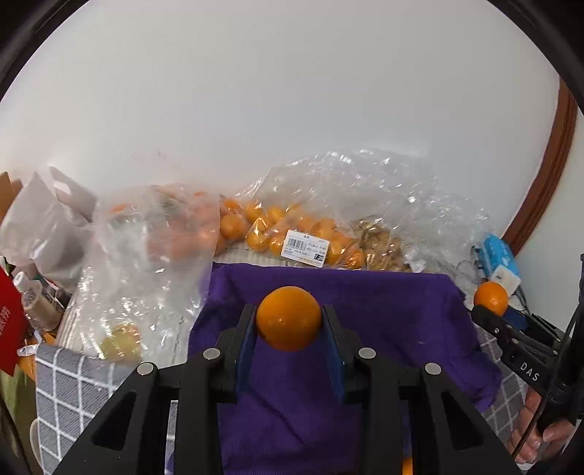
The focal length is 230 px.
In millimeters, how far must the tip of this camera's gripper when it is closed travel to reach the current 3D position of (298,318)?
31

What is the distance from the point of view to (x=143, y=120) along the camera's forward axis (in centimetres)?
24.8

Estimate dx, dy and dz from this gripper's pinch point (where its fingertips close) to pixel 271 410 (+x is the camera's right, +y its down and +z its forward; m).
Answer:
(-0.015, 0.103, 0.031)

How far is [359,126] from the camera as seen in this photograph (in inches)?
11.14

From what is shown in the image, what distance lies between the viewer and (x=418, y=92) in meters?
0.232

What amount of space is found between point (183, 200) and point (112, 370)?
0.716ft

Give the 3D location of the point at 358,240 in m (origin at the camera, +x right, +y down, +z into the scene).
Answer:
(0.101, -0.019, 0.316)

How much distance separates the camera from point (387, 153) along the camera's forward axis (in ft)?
1.002

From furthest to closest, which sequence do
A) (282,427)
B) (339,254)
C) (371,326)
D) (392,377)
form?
(339,254) > (371,326) > (282,427) > (392,377)

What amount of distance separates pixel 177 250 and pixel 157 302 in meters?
0.061

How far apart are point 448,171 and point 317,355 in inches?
15.46

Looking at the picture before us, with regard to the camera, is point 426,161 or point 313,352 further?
point 426,161

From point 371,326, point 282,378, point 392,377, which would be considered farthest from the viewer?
point 371,326

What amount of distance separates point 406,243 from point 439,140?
198 mm

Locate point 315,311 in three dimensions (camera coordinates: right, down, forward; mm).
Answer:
(13, 28, 106)

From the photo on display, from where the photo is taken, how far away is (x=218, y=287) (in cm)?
21.3

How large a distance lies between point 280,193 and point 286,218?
0.035 m

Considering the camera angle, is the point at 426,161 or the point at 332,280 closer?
the point at 332,280

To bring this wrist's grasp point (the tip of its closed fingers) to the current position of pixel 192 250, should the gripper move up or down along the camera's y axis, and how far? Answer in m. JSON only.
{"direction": "up", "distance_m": 0.038}

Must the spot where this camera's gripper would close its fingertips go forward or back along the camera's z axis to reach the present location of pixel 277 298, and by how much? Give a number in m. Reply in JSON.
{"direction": "back", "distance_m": 0.024}

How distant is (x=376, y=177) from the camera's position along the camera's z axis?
11.97 inches

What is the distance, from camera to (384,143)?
29.9 centimetres

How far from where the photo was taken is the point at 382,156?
303 mm

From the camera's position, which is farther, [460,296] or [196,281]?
[460,296]

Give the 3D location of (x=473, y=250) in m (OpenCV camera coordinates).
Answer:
(0.449, -0.007, 0.410)

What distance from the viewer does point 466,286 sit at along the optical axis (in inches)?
12.62

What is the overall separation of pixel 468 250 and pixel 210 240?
477mm
